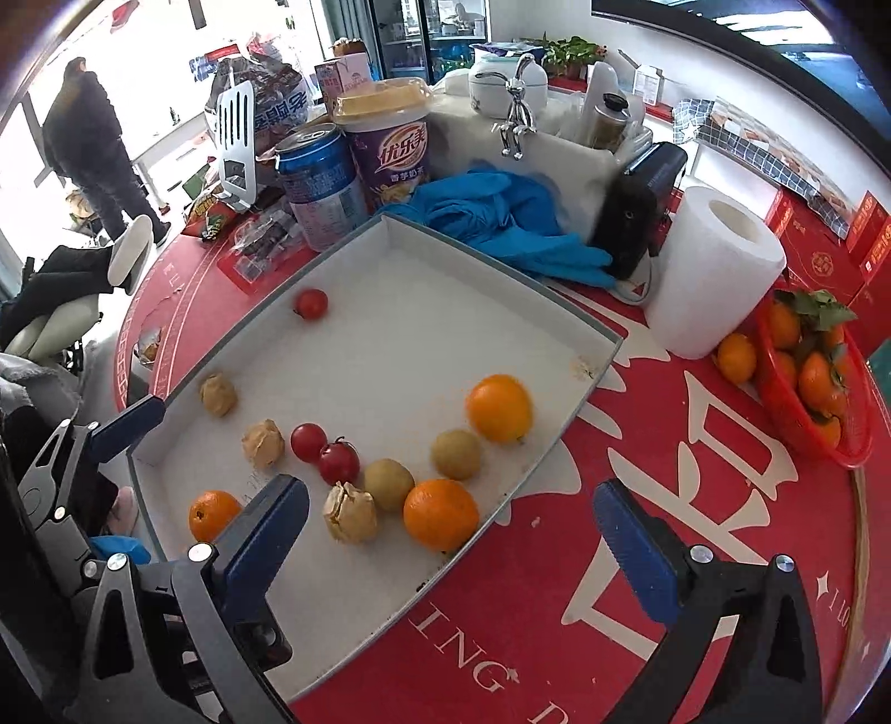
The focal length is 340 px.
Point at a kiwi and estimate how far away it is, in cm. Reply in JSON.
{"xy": [456, 453], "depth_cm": 16.4}
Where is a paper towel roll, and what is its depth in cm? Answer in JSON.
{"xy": [722, 260], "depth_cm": 13.8}
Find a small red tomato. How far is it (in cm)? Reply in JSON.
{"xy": [307, 438], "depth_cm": 17.3}
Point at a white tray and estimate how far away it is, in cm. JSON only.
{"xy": [425, 318], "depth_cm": 23.0}
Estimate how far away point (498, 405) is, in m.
0.160
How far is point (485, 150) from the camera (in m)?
0.220
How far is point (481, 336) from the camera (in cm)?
21.9
